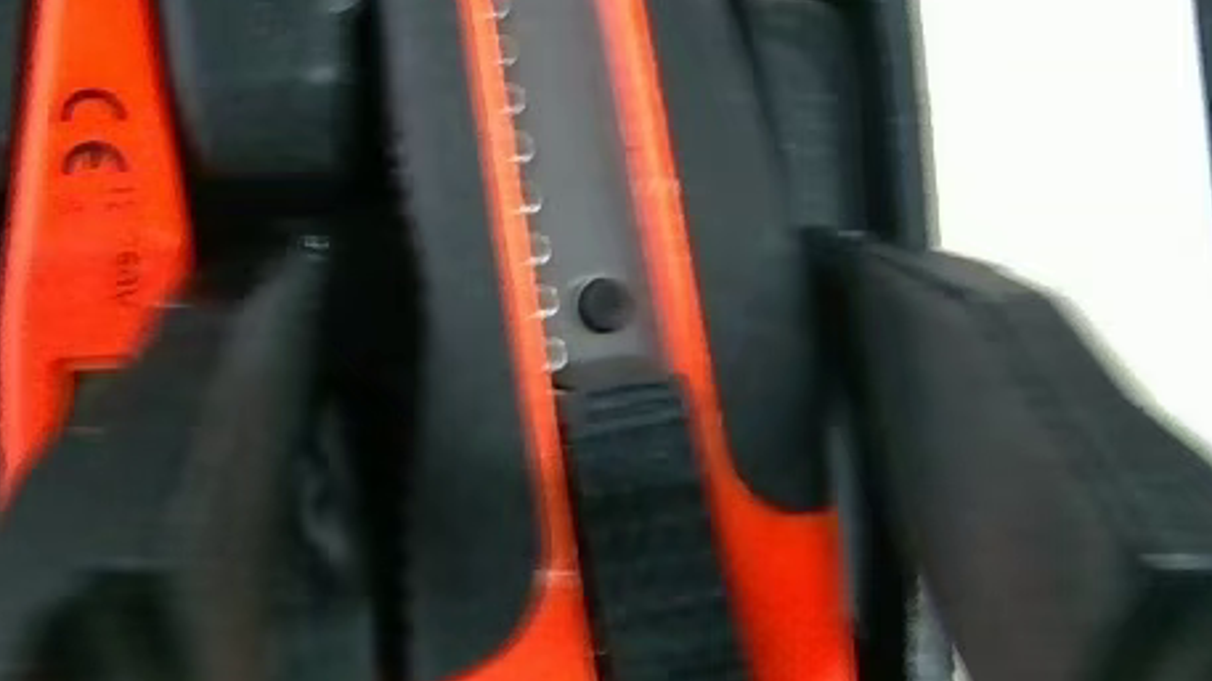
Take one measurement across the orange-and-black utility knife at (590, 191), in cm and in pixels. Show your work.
Actual size ~ 3.6 cm
Endpoints: (406, 201), (782, 182)
Size in pixels = sqrt((782 - 406)**2 + (201 - 182)**2) = 376 px
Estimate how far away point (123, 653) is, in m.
0.06
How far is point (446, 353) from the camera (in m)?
0.09
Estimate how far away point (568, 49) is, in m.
0.10
